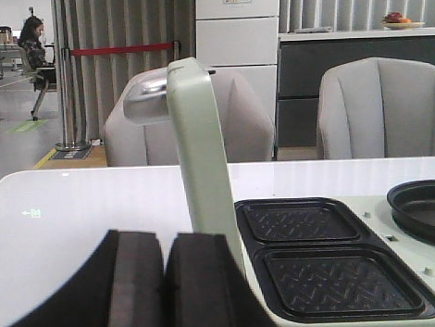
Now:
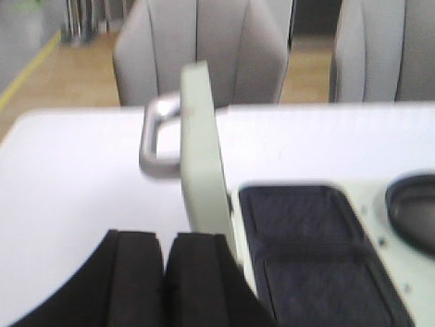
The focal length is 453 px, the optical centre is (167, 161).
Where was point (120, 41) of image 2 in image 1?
[112, 118]
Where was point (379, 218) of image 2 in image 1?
[385, 221]
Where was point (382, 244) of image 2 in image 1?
[392, 239]
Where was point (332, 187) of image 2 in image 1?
[331, 199]
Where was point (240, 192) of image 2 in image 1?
[236, 209]
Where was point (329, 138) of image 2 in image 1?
[322, 180]
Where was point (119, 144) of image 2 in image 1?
[108, 190]
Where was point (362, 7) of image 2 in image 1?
[340, 85]
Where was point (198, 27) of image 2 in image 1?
hidden
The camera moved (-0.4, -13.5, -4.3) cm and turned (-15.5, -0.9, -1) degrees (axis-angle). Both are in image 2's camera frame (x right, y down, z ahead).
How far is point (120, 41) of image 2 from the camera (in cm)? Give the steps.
Same point in image 1: (112, 118)
Lens distortion: small
Without the rotation = (112, 118) rotated by (15.5, 0.9, 1) degrees = (118, -13)
Parallax in y = -13 - 41 = -54 px
Pixels from centre = -13 - 161 = -174 px
Depth = (focal length × move down - pixels from centre × move ahead) / parallax = (453 × (-13.5) - (-174) × (-4.3)) / (-54) = (-6115.5 - 748.2) / (-54) = -6863.7 / (-54) = 127.1 cm
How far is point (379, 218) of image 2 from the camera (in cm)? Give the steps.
Same point in image 1: (385, 221)
Lens distortion: small
Without the rotation = (385, 221) rotated by (15.5, 0.9, 1) degrees = (394, 102)
Parallax in y = 102 - 218 = -116 px
Pixels from centre = 102 - 161 = -59 px
Depth = (focal length × move down - pixels from centre × move ahead) / parallax = (453 × (-13.5) - (-59) × (-4.3)) / (-116) = (-6115.5 - 253.7) / (-116) = -6369.2 / (-116) = 54.9 cm
